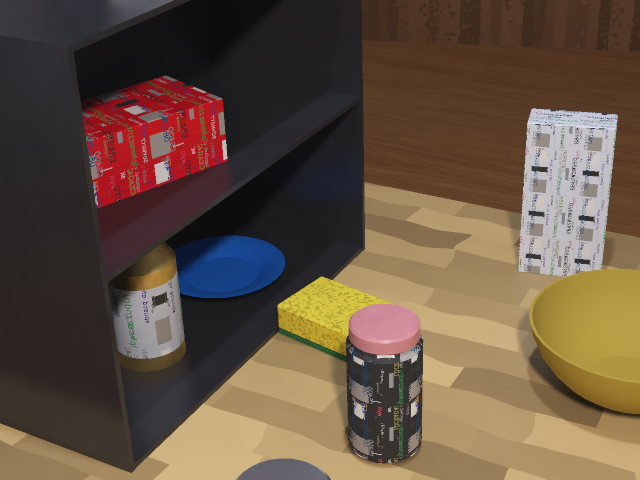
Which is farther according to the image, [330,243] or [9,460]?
[330,243]

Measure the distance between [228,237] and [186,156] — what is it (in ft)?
0.906

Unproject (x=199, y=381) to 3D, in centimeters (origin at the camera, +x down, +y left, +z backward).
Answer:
(13.6, 11.6, -101.3)

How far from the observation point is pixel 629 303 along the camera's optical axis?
1048 mm

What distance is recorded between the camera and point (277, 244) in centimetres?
125.1

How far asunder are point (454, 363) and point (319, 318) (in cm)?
14.0

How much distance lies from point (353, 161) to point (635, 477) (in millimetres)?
480

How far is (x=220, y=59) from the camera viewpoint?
4.012 ft

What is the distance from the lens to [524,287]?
45.54 inches

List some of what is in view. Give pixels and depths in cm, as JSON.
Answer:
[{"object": "plate", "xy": [227, 266], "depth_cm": 120.0}, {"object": "bottle", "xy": [148, 312], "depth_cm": 100.0}]

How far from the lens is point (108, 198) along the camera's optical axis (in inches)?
36.62

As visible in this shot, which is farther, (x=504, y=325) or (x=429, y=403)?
(x=504, y=325)

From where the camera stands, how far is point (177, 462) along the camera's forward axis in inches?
36.11

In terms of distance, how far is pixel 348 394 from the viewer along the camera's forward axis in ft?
2.934

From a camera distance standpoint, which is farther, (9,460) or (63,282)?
(9,460)

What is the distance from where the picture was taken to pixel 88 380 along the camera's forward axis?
88.0cm

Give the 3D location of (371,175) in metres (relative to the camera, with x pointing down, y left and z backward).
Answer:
(-0.181, -0.144, -2.960)

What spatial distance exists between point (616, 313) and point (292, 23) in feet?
1.511
